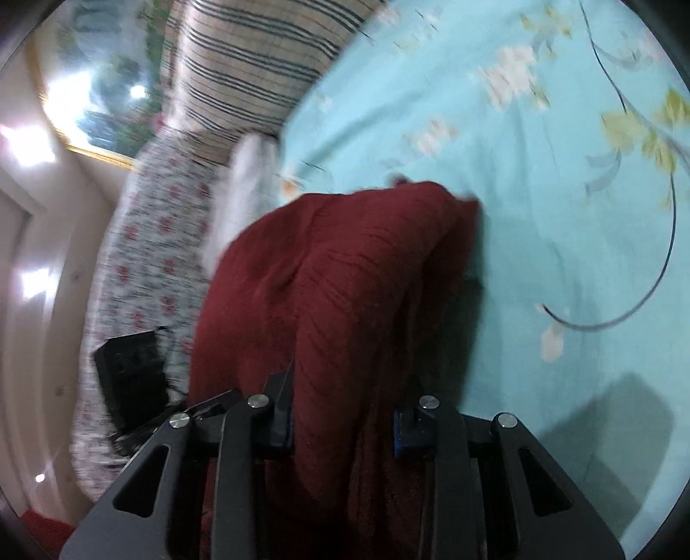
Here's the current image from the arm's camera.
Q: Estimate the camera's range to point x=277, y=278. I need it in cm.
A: 16.3 centimeters
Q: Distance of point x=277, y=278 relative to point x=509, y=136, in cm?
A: 18.1 centimeters
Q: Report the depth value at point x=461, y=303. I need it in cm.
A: 13.2 centimeters
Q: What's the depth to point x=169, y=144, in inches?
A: 25.3 inches
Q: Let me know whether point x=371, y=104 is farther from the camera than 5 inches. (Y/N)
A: Y
